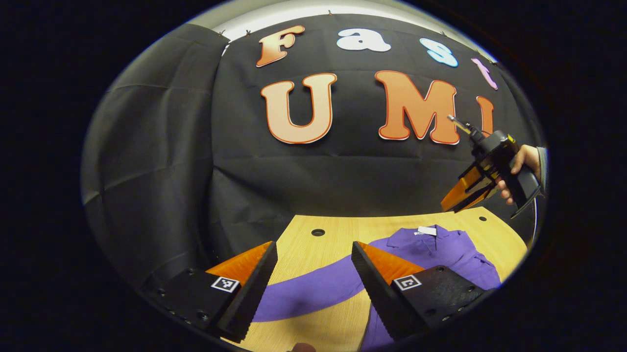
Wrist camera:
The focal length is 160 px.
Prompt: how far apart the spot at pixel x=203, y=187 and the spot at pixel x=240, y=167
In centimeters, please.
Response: Roughly 23.4 cm.

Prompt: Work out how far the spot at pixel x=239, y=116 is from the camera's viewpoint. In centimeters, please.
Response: Roughly 63.6 cm.

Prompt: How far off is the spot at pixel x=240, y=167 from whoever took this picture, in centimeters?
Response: Roughly 72.9 cm.

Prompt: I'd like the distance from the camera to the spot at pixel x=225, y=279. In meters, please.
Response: Roughly 0.066 m.

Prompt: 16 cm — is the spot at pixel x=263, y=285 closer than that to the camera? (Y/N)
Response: Y.

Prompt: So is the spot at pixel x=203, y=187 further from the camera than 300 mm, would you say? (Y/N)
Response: Y.

